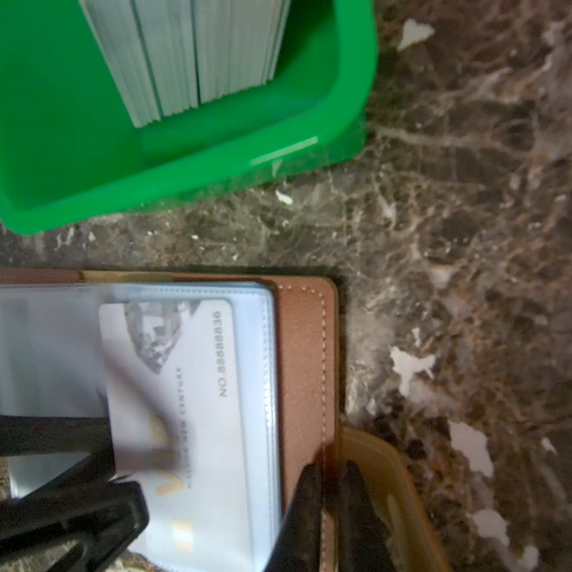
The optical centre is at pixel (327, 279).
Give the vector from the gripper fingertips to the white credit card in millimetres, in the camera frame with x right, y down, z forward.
(-50, -37, 10)

